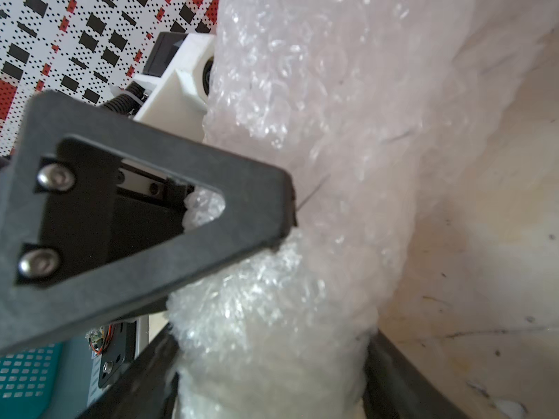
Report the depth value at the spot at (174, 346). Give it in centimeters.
7.7 centimeters

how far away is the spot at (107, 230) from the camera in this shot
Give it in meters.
0.068 meters

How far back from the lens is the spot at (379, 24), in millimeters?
65 millimeters

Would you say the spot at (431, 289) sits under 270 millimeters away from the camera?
yes

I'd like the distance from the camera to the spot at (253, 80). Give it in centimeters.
7.1 centimeters

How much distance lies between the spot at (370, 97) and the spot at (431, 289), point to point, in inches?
3.4 inches

